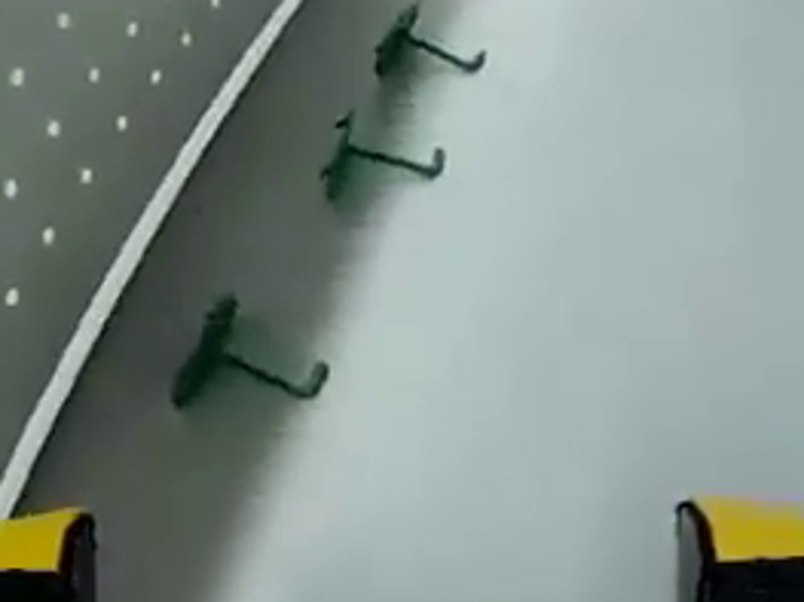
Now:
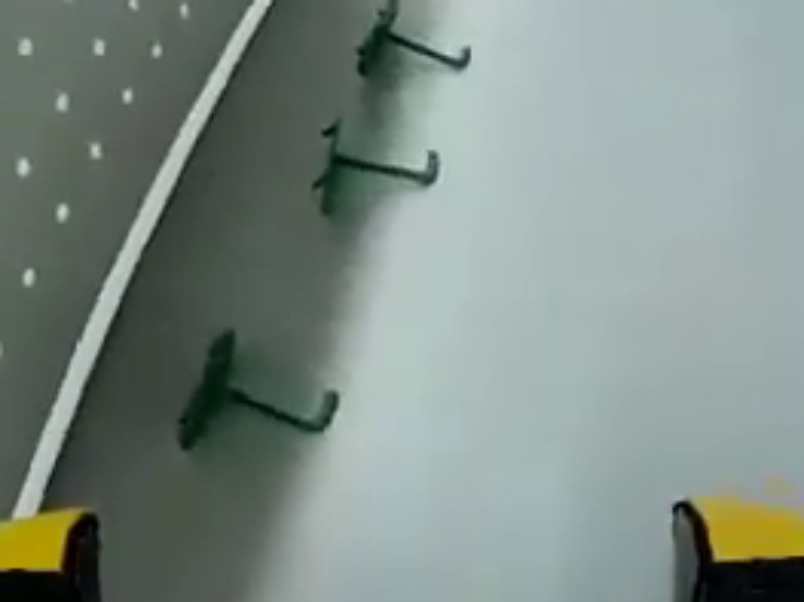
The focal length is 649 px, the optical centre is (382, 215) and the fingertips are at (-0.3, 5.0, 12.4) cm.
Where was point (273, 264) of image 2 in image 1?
[277, 242]
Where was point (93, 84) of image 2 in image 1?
[86, 111]
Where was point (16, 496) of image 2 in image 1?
out of view
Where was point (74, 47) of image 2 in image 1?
[69, 75]
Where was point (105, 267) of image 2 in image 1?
[92, 286]
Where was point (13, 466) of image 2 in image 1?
out of view
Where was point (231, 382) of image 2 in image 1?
[228, 346]
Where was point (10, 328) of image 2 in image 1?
out of view
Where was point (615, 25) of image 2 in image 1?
[632, 40]
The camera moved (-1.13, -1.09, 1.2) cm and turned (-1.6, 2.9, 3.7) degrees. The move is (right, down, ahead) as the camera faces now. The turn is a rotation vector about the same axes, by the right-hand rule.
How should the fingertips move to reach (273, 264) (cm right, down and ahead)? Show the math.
In image 1: (277, 242)
Lens distortion: small
With the camera's turn undone = (277, 242) rotated by (1.6, -2.9, -3.7) degrees = (245, 232)
Shift in y = 232 - 264 = -32 px
Pixels from centre = 232 - 215 = 17 px
Depth = (focal length × move down - pixels from centre × move ahead) / shift = (649 × (-1.09) - 17 × 1.2) / (-32) = (-707.41 - 20.4) / (-32) = -727.81 / (-32) = 22.7 cm
Right of the camera = (x - centre x) × depth / focal length = (273 - 382) × 22.7 / 649 = -3.8 cm
Down from the camera = (y - centre y) × depth / focal length = (264 - 215) × 22.7 / 649 = 1.7 cm
From the fingertips = (right, down, depth) - fingertips = (-3.8, 1.7, 22.7) - (-0.3, 5.0, 12.4) = (-3.5, -3.3, 10.3) cm
Between the fingers? no
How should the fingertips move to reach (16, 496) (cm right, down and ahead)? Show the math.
In image 1: out of view, so can't triangulate
Estimated depth ≈ 18.1 cm
Right of the camera ≈ -12.5 cm
Down from the camera ≈ 9.6 cm
From the fingertips = (right, down, depth) - fingertips = (-12.5, 9.6, 18.1) - (-0.3, 5.0, 12.4) = (-12.2, 4.6, 5.7) cm
Between the fingers? no
